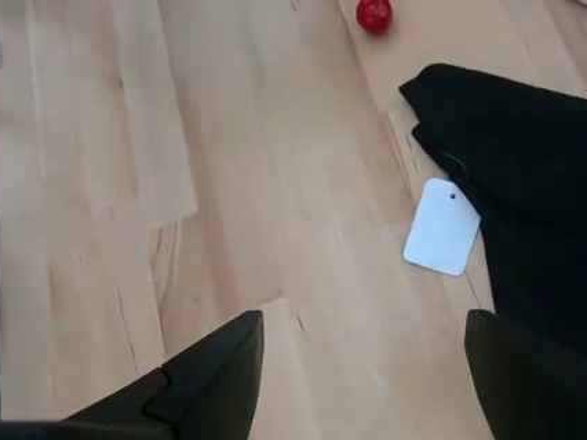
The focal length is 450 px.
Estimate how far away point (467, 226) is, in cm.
25.4
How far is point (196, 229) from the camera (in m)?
0.314
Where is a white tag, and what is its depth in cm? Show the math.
Pixel: (440, 226)
Endpoints: (430, 270), (458, 186)
Size in pixels = √((458 − 430)² + (270 − 186)²) = 89 px
True size ≈ 5.1 cm
Distance from the camera = focal length × true size ÷ size in pixels = 450 × 5.1 ÷ 89 = 25.8 cm
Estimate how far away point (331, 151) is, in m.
0.293
